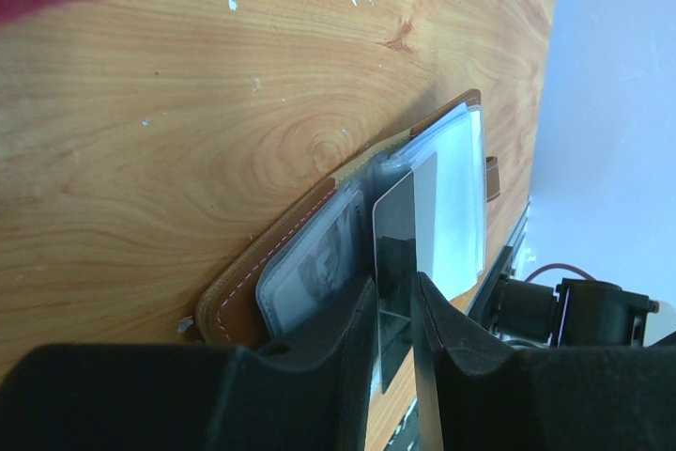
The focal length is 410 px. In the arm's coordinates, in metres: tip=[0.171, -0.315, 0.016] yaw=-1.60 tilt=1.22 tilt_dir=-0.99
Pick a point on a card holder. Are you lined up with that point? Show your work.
Card holder: pixel (229, 318)
Spot straight below the gripper: (391, 280)
Gap right in the image ≈ -0.066 m
Gap up in the image ≈ 0.016 m, ignoring height (the point only appears below the landing spot because of the viewpoint)
Image right, in the arm's axes = (cos(yaw), sin(yaw)) = (cos(-1.60), sin(-1.60)) = (-0.029, -1.000)
Image up, in the arm's axes = (-sin(yaw), cos(yaw)) = (1.000, -0.029)
Move = gap right × image right + gap up × image up = -0.066 × (-0.029, -1.000) + 0.016 × (1.000, -0.029) = (0.018, 0.066) m
New position = tip + move = (0.171, -0.315) + (0.018, 0.066) = (0.189, -0.249) m
Length of the move = √(0.018² + 0.066²) = 0.068 m
Lined up (within 0.02 m)? 0.068 ≥ 0.02, so no
